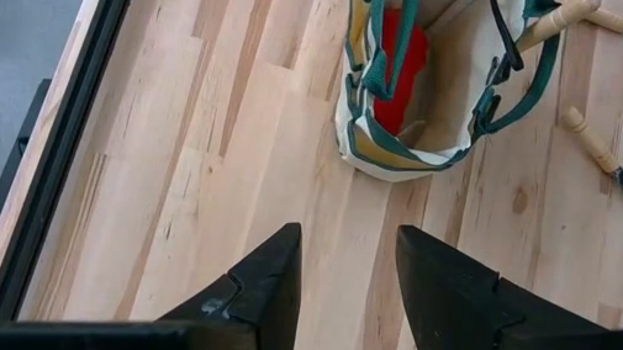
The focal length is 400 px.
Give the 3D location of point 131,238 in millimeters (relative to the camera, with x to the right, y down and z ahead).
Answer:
(-175, 62, 390)

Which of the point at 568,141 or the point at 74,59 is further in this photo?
the point at 568,141

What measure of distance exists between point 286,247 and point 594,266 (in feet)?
1.66

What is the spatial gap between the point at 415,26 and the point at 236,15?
0.19 meters

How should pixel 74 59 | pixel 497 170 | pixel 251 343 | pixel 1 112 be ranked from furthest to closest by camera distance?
pixel 1 112 > pixel 497 170 > pixel 74 59 > pixel 251 343

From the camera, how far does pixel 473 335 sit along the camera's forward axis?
6.5cm

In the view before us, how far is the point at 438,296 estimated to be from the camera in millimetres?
79

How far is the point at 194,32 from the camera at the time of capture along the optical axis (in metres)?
0.43

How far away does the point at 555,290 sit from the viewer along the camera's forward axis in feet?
1.46

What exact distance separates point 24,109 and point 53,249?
107.3 centimetres

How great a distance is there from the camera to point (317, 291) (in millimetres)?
408

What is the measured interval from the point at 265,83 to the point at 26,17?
1232 millimetres

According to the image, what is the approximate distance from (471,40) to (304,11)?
7.34 inches

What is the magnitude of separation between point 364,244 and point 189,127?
8.65 inches

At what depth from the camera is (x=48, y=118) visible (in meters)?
0.38

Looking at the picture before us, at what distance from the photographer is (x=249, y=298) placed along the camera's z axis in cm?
6.6

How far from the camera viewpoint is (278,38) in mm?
444

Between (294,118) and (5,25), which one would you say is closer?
(294,118)

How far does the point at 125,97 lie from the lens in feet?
1.34

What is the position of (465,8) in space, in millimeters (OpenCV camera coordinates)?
(147, -159, 379)

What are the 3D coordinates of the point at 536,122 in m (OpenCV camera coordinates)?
(0.270, -0.063, 0.475)

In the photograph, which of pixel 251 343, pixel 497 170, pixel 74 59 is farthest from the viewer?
pixel 497 170

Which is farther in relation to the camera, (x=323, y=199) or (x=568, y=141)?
(x=568, y=141)
